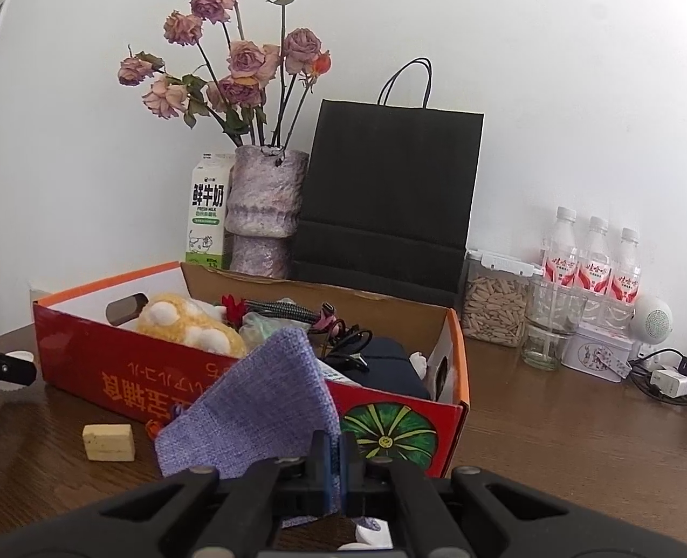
3D distance between the yellowish block at [109, 442] and the purple knitted cloth at [252, 409]: 5 inches
depth at the yellowish block at [109, 442]: 8 inches
the purple knitted cloth at [252, 409] observed depth: 5 inches
